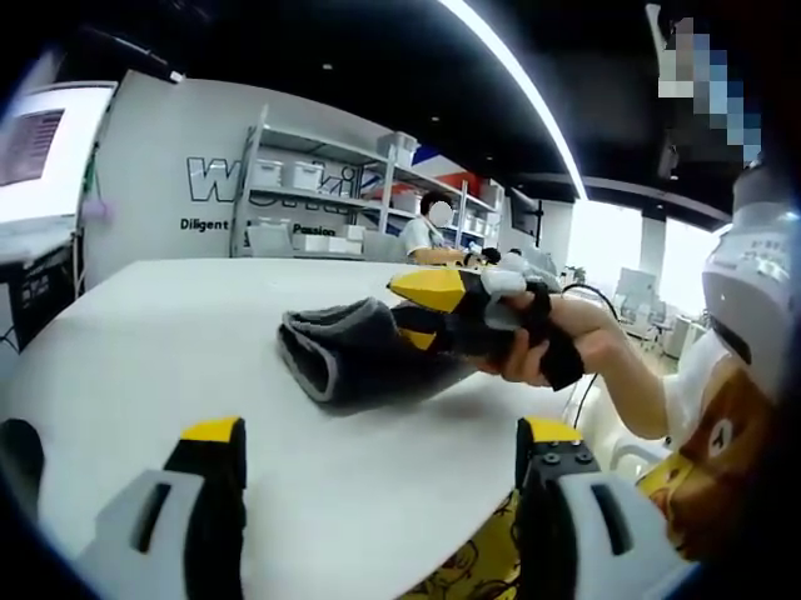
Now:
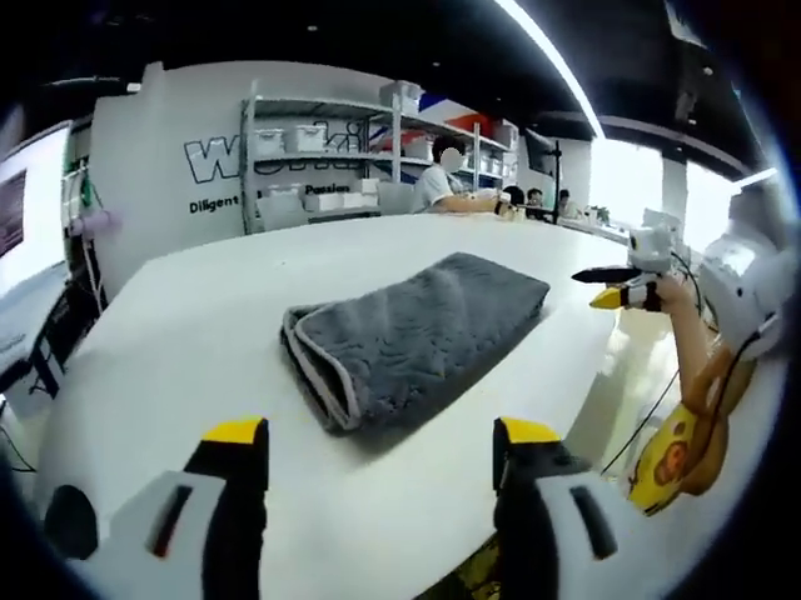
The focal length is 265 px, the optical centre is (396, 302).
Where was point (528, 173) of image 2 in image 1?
[510, 232]
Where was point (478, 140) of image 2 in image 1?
[465, 198]
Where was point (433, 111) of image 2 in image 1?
[425, 166]
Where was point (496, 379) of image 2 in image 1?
[480, 385]
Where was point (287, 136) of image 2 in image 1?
[285, 171]
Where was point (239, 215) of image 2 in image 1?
[227, 241]
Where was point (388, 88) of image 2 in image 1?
[386, 138]
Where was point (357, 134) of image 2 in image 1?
[350, 180]
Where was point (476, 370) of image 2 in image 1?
[461, 378]
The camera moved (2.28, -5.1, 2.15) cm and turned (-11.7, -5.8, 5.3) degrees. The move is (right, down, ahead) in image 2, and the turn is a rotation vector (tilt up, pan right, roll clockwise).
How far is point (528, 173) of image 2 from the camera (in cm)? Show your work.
Same point in image 1: (510, 232)
Lens distortion: too large to triangulate
Depth ≈ 440.7 cm
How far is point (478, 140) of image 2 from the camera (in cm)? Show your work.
Same point in image 1: (465, 198)
Lens distortion: too large to triangulate
Depth ≈ 328.2 cm
